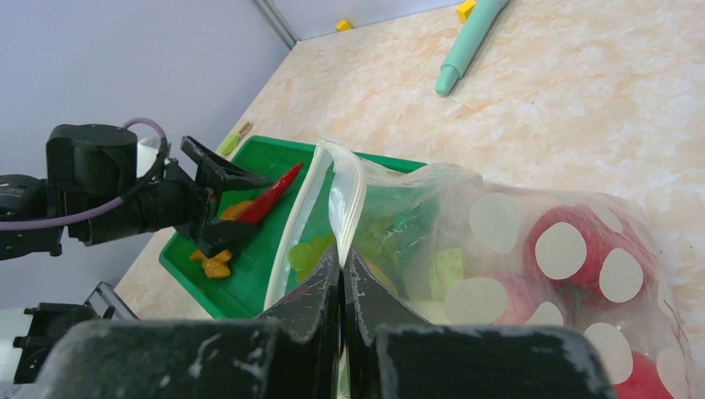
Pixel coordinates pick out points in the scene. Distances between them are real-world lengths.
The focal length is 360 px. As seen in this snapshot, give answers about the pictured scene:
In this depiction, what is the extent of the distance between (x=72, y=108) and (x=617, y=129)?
2.729ft

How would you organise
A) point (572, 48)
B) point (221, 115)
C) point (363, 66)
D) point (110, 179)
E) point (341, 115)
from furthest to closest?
1. point (221, 115)
2. point (363, 66)
3. point (341, 115)
4. point (572, 48)
5. point (110, 179)

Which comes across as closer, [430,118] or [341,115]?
[430,118]

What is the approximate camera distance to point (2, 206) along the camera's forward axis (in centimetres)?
31.1

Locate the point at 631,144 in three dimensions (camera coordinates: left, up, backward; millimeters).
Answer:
(-257, 53, -327)

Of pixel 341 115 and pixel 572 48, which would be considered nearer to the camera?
pixel 572 48

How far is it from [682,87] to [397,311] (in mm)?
410

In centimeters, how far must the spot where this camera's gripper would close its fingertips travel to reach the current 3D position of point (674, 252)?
27.1

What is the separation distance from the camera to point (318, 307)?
8.4cm

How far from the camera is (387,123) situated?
1.752 ft

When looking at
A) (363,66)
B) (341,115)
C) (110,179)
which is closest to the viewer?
(110,179)

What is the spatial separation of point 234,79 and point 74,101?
1.090ft

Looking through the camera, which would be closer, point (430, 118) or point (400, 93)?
point (430, 118)

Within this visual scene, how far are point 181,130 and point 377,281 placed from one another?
0.811 metres

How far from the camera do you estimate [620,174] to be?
1.041ft

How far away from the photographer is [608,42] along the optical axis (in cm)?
40.5

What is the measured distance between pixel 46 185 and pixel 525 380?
42.2 centimetres

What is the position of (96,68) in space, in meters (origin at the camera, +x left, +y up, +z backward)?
(0.480, 0.250, -0.666)

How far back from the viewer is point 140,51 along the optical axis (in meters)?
0.714

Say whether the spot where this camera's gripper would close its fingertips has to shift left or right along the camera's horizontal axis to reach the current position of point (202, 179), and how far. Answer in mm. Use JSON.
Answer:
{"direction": "left", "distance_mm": 179}

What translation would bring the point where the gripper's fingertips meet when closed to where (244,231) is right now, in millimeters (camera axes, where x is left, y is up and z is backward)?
(147, -21, -355)

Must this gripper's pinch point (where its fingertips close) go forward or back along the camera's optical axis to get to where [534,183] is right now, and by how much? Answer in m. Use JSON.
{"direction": "forward", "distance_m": 0.206}

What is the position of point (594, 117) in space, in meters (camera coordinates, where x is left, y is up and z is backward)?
(-0.246, 0.086, -0.362)

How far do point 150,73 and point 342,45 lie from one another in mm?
402

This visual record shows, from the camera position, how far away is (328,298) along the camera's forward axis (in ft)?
0.300

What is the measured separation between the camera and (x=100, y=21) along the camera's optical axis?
0.660 metres

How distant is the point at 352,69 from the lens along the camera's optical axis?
2.247 ft
